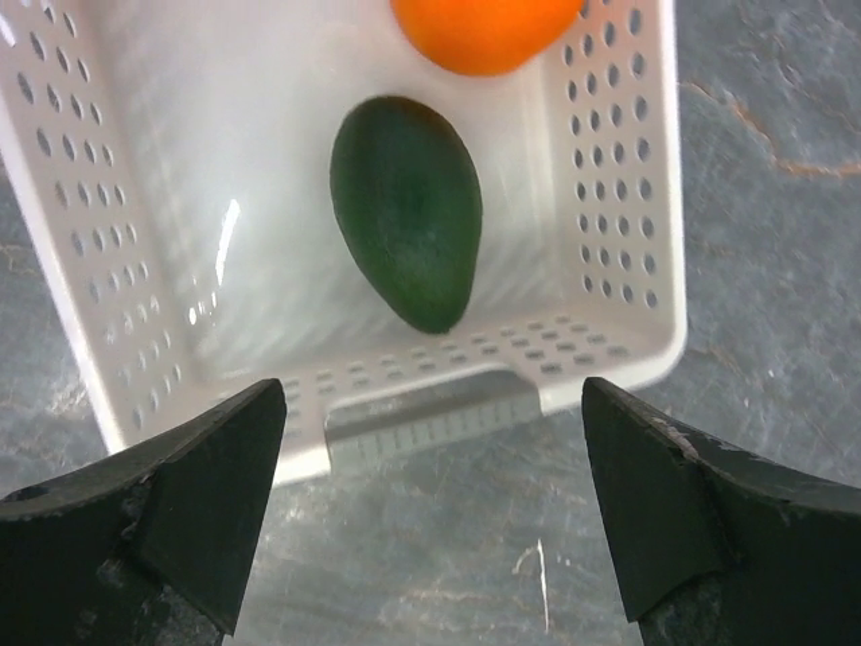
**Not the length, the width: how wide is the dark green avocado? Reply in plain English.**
It measures about 5.7 cm.

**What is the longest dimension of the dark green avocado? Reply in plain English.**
Approximately 8.6 cm.

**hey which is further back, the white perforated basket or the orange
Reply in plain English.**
I think the white perforated basket.

